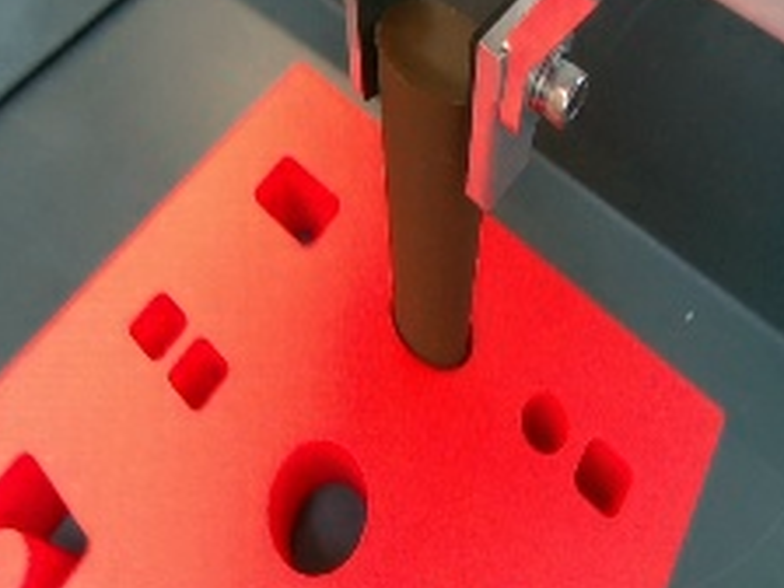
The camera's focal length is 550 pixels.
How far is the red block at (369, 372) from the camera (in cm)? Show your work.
Physical size ≈ 26.3 cm
Edges: (5, 372), (673, 372)
Size in the image = 673 - 5 = 668 px
Distance from the camera = focal length × physical size / size in the image = 550 × 26.3 / 668 = 21.7 cm
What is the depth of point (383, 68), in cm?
13.8
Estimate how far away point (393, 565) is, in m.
0.187
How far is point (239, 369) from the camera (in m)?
0.213
